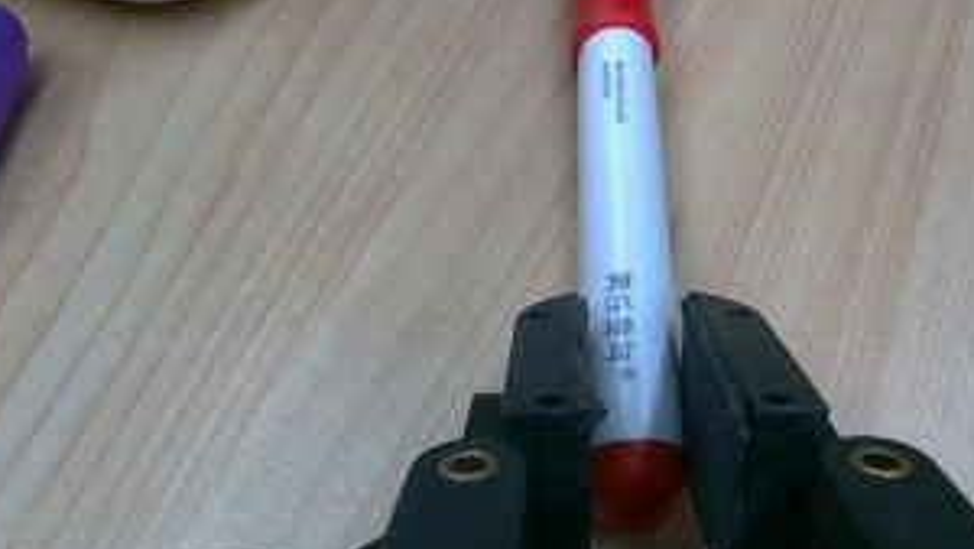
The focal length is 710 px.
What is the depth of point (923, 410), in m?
0.111
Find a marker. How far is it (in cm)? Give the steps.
Pixel: (624, 238)
Edges: (580, 265), (671, 258)
Span in pixels = sqrt((671 - 580)^2 + (265 - 258)^2) = 91 px
Real span ≈ 1.4 cm
Distance from the camera = focal length * real span / span in pixels = 710 * 1.4 / 91 = 10.9 cm
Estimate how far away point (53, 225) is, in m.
0.132
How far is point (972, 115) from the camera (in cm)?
13.8
